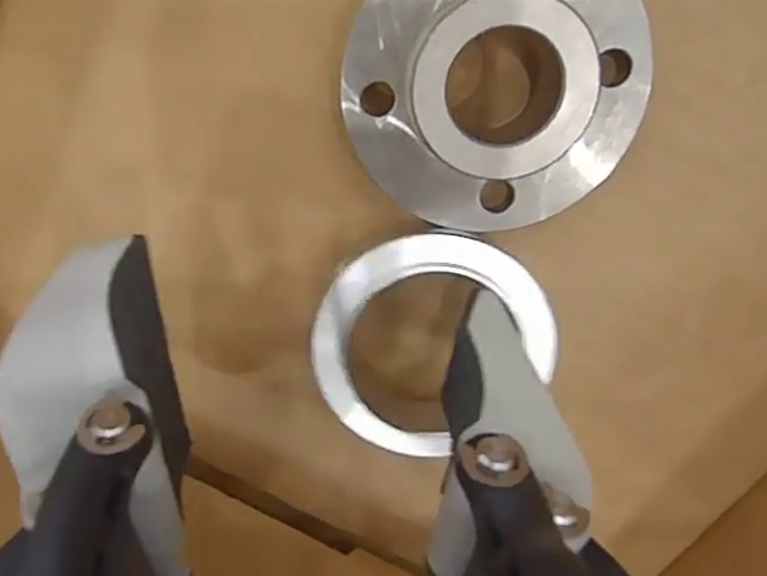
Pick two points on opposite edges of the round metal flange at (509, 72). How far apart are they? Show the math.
Physical size ≈ 5.5 cm
Edges: (342, 72), (651, 72)
Apparent size = 651 − 342 = 309 px
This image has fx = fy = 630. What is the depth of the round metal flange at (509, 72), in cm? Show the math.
Depth = focal length × physical size ÷ apparent size = 630 × 5.5 ÷ 309 = 11.2 cm
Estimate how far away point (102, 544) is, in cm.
7.4
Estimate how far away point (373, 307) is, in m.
0.141
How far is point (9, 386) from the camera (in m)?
0.086
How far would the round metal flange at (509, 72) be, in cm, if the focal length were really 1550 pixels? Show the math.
Depth = focal length × physical size ÷ apparent size = 1550 × 5.5 ÷ 309 = 27.6 cm
